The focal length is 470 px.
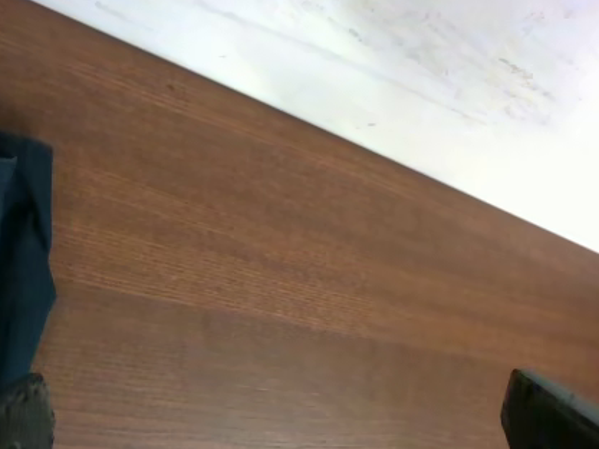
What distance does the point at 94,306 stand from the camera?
0.262 m

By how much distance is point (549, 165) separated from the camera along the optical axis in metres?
0.360

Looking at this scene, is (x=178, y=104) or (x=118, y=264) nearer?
(x=118, y=264)

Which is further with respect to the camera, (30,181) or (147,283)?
(147,283)

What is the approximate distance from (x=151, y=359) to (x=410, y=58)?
0.229 meters

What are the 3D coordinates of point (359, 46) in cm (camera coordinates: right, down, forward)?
(3.2, -9.6, 25.5)

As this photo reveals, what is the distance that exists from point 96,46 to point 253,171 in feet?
0.408

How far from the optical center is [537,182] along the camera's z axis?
15.68 inches

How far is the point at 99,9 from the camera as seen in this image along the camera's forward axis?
0.256 metres

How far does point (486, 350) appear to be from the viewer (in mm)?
448

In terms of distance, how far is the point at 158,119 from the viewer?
29.3 centimetres

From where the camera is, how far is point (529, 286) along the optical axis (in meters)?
0.495

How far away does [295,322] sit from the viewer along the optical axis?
33.5 centimetres

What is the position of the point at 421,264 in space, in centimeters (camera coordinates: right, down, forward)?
(10.6, 3.5, 41.0)

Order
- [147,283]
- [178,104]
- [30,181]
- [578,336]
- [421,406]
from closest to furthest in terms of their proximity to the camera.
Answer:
[30,181]
[147,283]
[178,104]
[421,406]
[578,336]

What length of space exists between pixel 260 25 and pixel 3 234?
16.9cm

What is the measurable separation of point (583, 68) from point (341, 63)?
12.5 cm

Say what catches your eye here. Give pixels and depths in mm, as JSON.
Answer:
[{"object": "white wall", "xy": [467, 59], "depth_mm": 251}]
